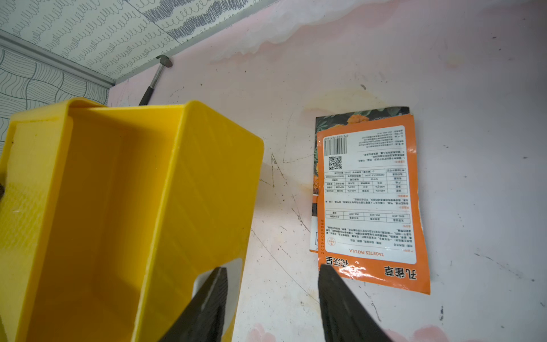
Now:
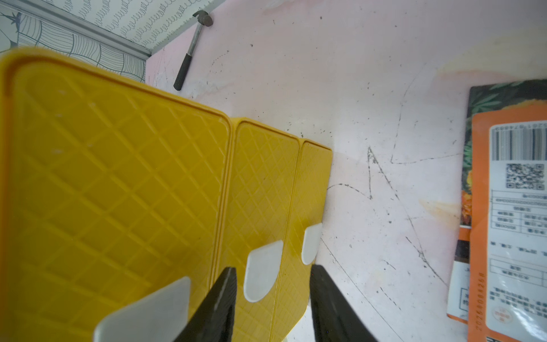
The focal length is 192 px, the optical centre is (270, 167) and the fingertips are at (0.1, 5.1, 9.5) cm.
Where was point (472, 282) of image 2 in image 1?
[319, 226]
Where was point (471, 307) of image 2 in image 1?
[319, 241]
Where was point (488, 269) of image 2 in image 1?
[325, 216]
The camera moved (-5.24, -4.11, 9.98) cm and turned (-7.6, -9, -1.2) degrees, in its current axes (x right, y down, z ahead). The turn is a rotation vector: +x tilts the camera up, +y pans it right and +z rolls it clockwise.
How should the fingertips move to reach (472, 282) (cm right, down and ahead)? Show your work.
Match in image 1: (319, 226)
Lens distortion: small
Without the rotation = (319, 226) rotated by (7.6, 9, 1.2) degrees = (350, 203)
Shift in x = 350 - 472 = -122 px
Pixels from centre = 350 - 270 = 80 px
Depth = (focal length × move right - pixels from centre × move ahead) / shift = (192 × (-5.24) - 80 × 9.98) / (-122) = (-1006.08 - 798.4) / (-122) = -1804.48 / (-122) = 14.8 cm
Right of the camera ≈ 15.6 cm
Down from the camera ≈ 8.3 cm
From the fingertips = (right, down, depth) - fingertips = (15.6, 8.3, 14.8) - (0.1, 5.1, 9.5) = (15.5, 3.2, 5.3) cm
Is that point where the fingertips would close? no
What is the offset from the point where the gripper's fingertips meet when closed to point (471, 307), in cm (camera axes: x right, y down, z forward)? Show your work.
Match in image 1: (319, 241)
Lens distortion: small
Without the rotation = (319, 241) rotated by (7.6, 9, 1.2) degrees = (349, 217)
Shift in x = 349 - 471 = -122 px
Pixels from centre = 349 - 270 = 79 px
Depth = (focal length × move right - pixels from centre × move ahead) / shift = (192 × (-5.24) - 79 × 9.98) / (-122) = (-1006.08 - 788.42) / (-122) = -1794.5 / (-122) = 14.7 cm
Right of the camera ≈ 15.4 cm
Down from the camera ≈ 10.0 cm
From the fingertips = (right, down, depth) - fingertips = (15.4, 10.0, 14.7) - (0.1, 5.1, 9.5) = (15.3, 4.9, 5.2) cm
Is that point where the fingertips would close? no
